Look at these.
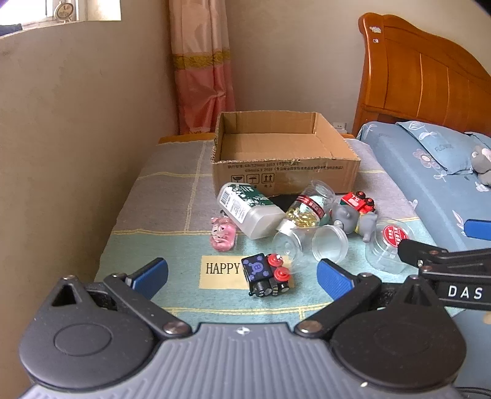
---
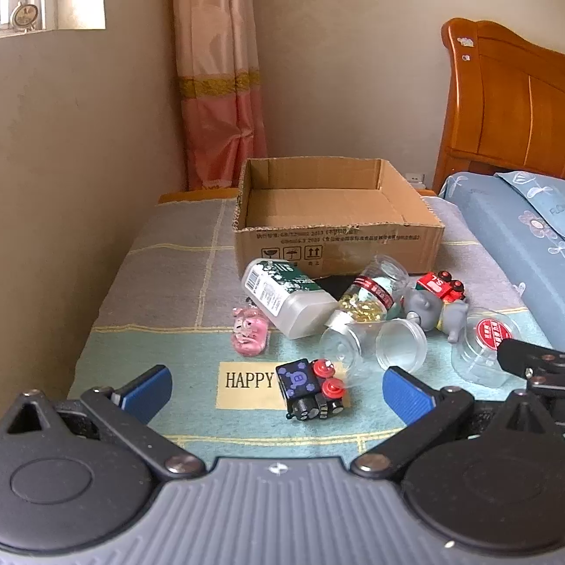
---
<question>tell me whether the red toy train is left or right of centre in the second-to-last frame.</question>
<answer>right</answer>
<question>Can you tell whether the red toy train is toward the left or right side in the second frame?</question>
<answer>right</answer>
